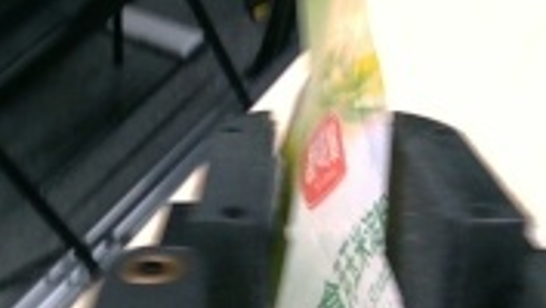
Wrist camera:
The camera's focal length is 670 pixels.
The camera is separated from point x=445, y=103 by 1.2 feet.
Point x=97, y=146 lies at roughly 4.6 feet from the camera.
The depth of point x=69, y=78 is 5.2 feet.
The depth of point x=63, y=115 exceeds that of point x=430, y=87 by 3.6 feet.
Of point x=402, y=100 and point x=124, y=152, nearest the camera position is point x=402, y=100.
